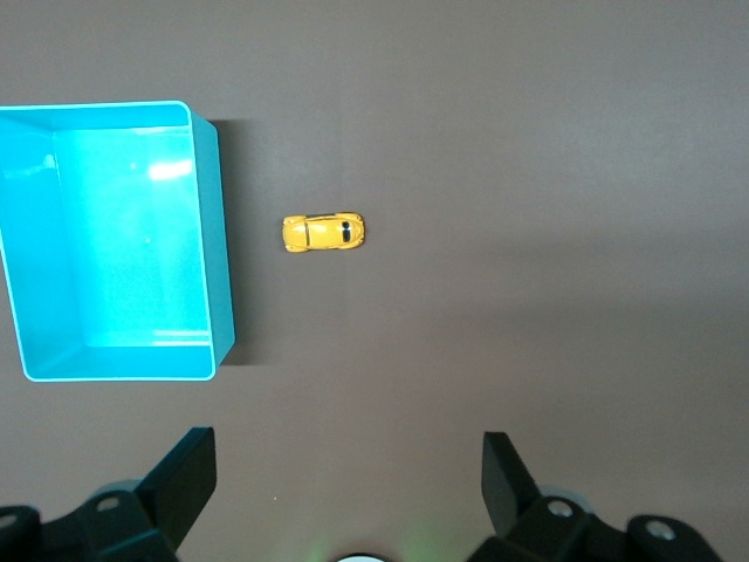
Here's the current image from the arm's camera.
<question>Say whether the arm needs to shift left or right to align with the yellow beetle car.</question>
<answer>Left</answer>
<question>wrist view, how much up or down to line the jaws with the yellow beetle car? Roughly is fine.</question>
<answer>Up 10 cm</answer>
